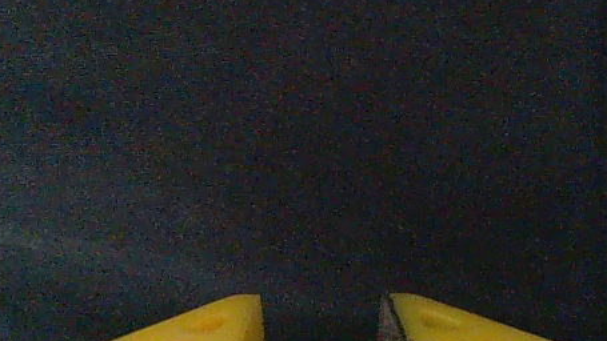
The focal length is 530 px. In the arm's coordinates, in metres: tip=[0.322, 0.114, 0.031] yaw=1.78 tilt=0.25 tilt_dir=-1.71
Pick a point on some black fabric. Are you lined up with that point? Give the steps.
Black fabric: pixel (315, 56)
Going straight down, the gripper lands at: (344, 255)
Error right in the image ≈ -0.006 m
Error up in the image ≈ 0.043 m
Image right, in the arm's axes = (cos(yaw), sin(yaw)) = (cos(1.78), sin(1.78)) = (-0.208, 0.978)
Image up, in the arm's axes = (-sin(yaw), cos(yaw)) = (-0.978, -0.208)
Move = error right × image right + error up × image up = -0.006 × (-0.208, 0.978) + 0.043 × (-0.978, -0.208) = (-0.041, -0.015) m
New position = tip + move = (0.322, 0.114) + (-0.041, -0.015) = (0.281, 0.099) m
Length of the move = √((-0.041)² + (-0.015)²) = 0.044 m
Lined up (within 0.02 m)? 0.044 ≥ 0.02, so no
